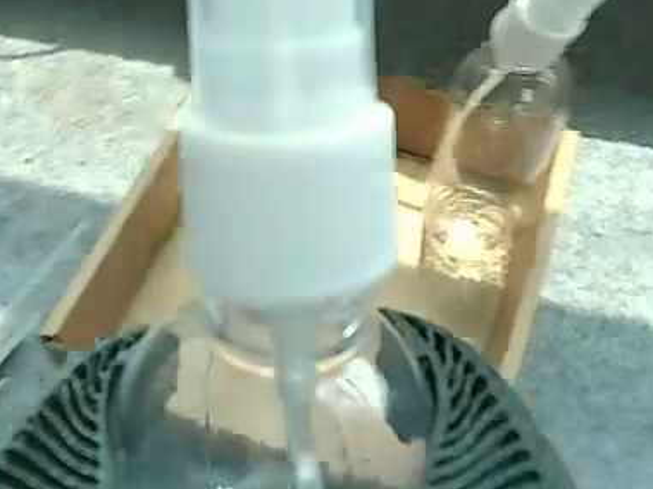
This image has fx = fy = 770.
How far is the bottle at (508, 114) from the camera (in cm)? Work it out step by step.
Real span ≈ 4.4 cm
Endpoints: (448, 91), (560, 134)
Span in the image = √((560 - 448)² + (134 - 91)²) = 120 px
Depth = focal length × real span / span in the image = 770 × 4.4 / 120 = 28.2 cm
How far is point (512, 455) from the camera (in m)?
0.090
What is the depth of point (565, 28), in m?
0.223
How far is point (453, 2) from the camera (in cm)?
41.0
